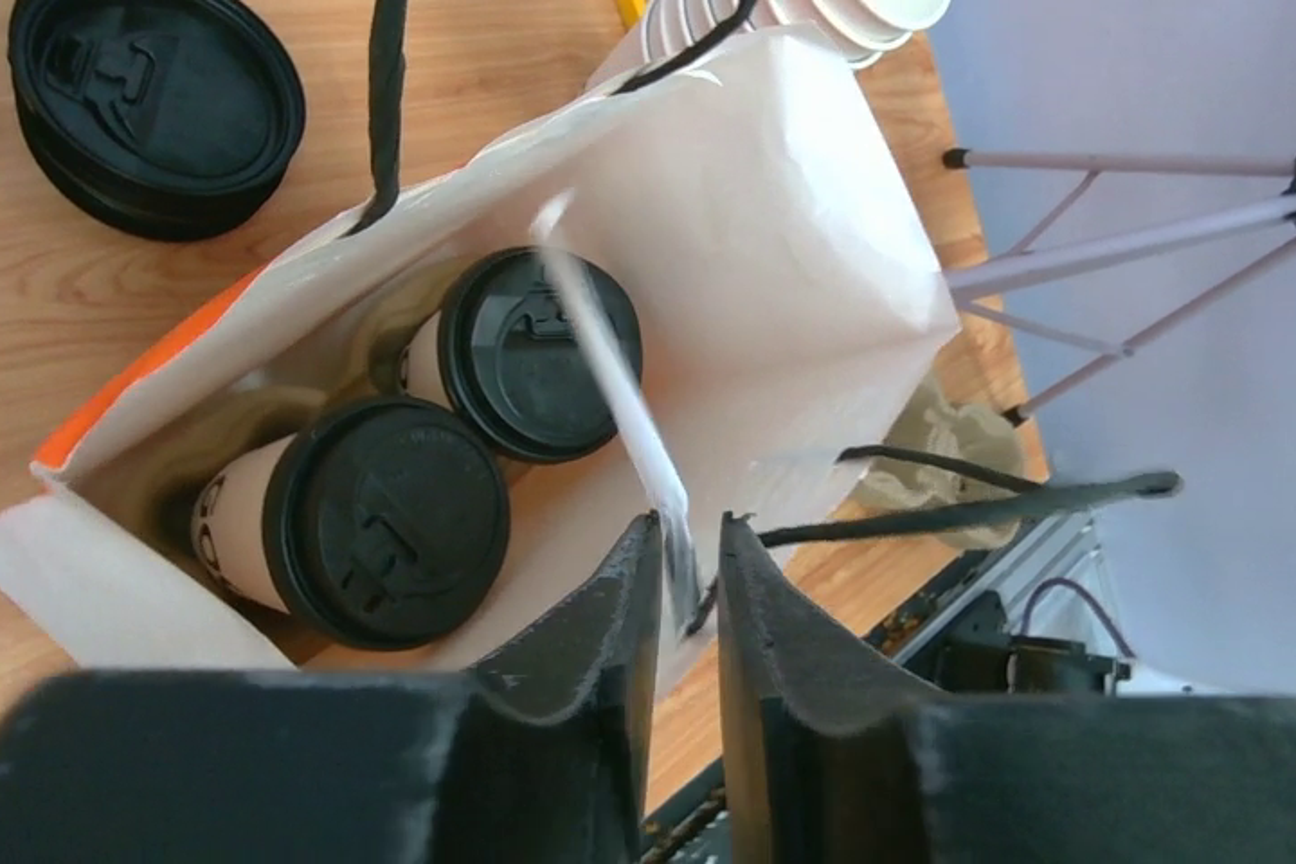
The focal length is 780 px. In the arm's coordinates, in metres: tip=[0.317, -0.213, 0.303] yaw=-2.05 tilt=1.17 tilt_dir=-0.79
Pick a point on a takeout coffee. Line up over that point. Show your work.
Takeout coffee: at (494, 360)
Going straight down, the gripper lands at: (433, 548)
Offset right in the picture ≈ 0.019 m
Offset up in the picture ≈ 0.071 m
Picture right, in the arm's axes = (cos(yaw), sin(yaw)) = (cos(-2.05), sin(-2.05)) = (-0.461, -0.887)
Picture up, in the arm's axes = (-sin(yaw), cos(yaw)) = (0.887, -0.461)
Move = offset right × picture right + offset up × picture up = 0.019 × (-0.461, -0.887) + 0.071 × (0.887, -0.461) = (0.054, -0.050) m
New position = tip + move = (0.317, -0.213) + (0.054, -0.050) = (0.371, -0.263) m
Distance to move = √(0.054² + (-0.050)²) = 0.074 m
Lined up before moving (within 0.02 m)? 0.074 ≥ 0.02, so no
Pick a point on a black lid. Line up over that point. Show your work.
Black lid: at (159, 99)
Going straight down, the gripper lands at: (433, 548)
Offset right in the picture ≈ -0.095 m
Offset up in the picture ≈ 0.168 m
Picture right, in the arm's axes = (cos(yaw), sin(yaw)) = (cos(-2.05), sin(-2.05)) = (-0.461, -0.887)
Picture up, in the arm's axes = (-sin(yaw), cos(yaw)) = (0.887, -0.461)
Move = offset right × picture right + offset up × picture up = -0.095 × (-0.461, -0.887) + 0.168 × (0.887, -0.461) = (0.193, 0.007) m
New position = tip + move = (0.317, -0.213) + (0.193, 0.007) = (0.510, -0.206) m
Distance to move = √(0.193² + 0.007²) = 0.193 m
Lined up before moving (within 0.02 m)? 0.193 ≥ 0.02, so no
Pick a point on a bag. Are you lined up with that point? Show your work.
Bag: at (742, 211)
Going straight down, the gripper lands at: (433, 548)
Offset right in the picture ≈ 0.074 m
Offset up in the picture ≈ 0.116 m
Picture right, in the arm's axes = (cos(yaw), sin(yaw)) = (cos(-2.05), sin(-2.05)) = (-0.461, -0.887)
Picture up, in the arm's axes = (-sin(yaw), cos(yaw)) = (0.887, -0.461)
Move = offset right × picture right + offset up × picture up = 0.074 × (-0.461, -0.887) + 0.116 × (0.887, -0.461) = (0.069, -0.119) m
New position = tip + move = (0.317, -0.213) + (0.069, -0.119) = (0.386, -0.332) m
Distance to move = √(0.069² + (-0.119)²) = 0.138 m
Lined up (within 0.02 m)? 0.138 ≥ 0.02, so no
